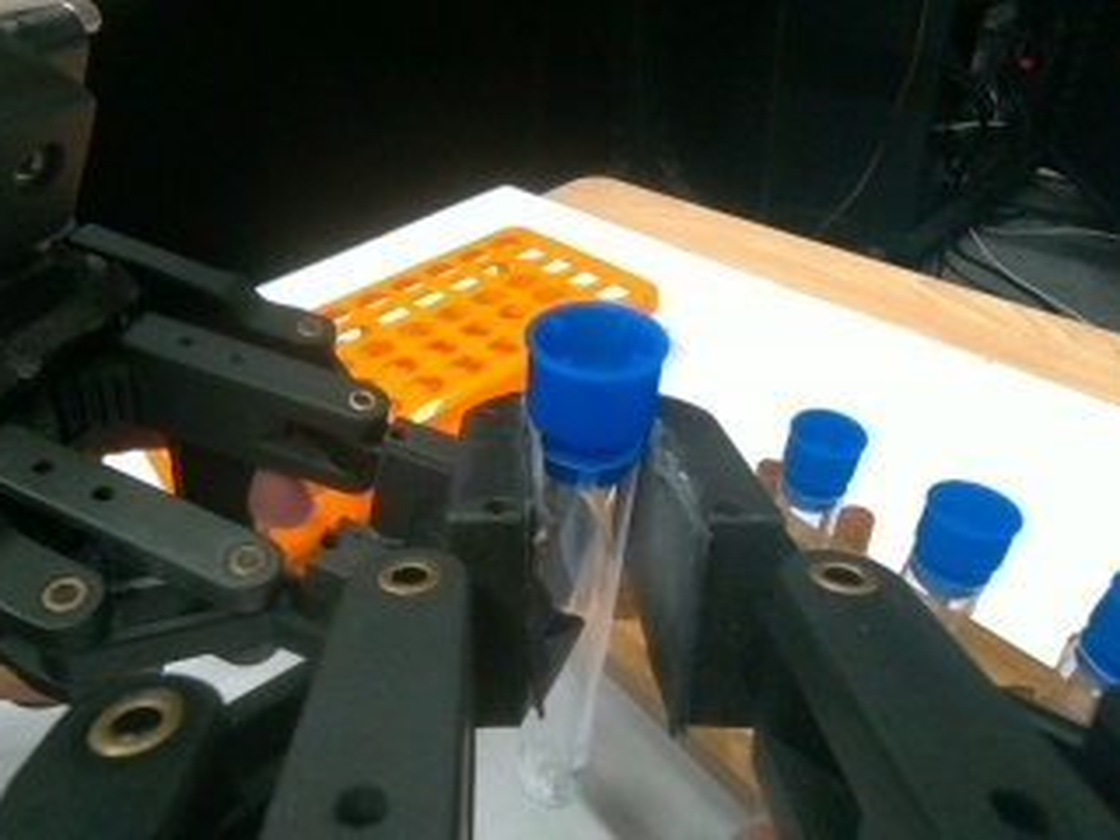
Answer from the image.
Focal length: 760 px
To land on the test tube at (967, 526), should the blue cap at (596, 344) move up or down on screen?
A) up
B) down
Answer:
B
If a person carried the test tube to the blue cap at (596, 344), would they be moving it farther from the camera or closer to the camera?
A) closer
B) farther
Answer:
A
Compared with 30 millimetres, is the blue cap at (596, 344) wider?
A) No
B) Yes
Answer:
A
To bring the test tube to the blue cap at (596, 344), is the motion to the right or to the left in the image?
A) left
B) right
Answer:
A
